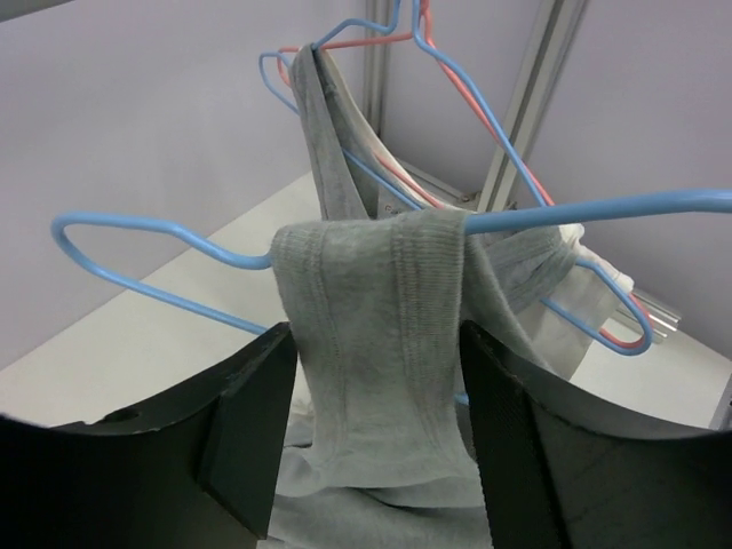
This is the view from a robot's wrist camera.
Operator: The grey garment at (384, 477) within 180 millimetres of the fingers' ends?
(A) Yes
(B) No
Robot: A
